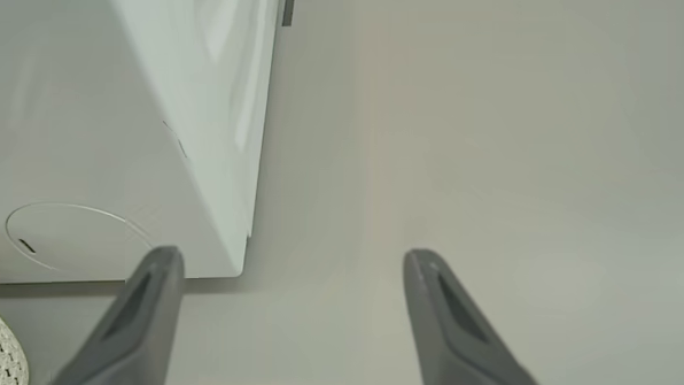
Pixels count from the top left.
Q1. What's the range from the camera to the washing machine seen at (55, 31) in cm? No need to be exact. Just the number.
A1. 25

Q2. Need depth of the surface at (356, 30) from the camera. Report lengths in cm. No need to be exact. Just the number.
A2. 66

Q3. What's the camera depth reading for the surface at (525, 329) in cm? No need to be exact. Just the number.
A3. 43

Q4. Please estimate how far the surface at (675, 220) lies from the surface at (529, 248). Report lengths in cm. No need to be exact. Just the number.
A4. 12

